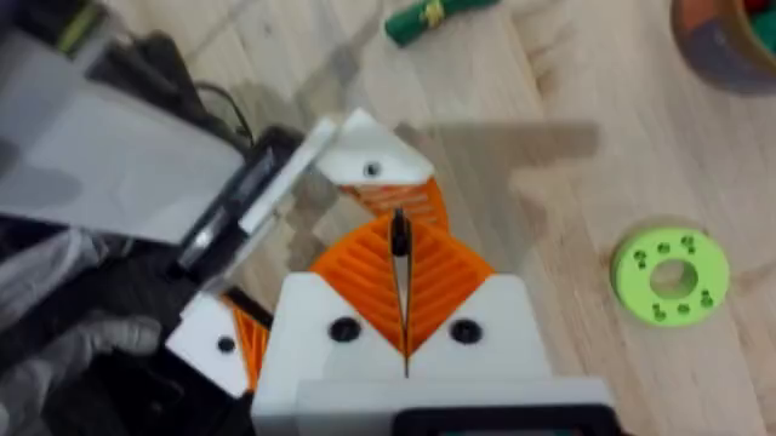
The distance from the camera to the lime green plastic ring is 369 mm.
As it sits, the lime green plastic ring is 22 mm tall.
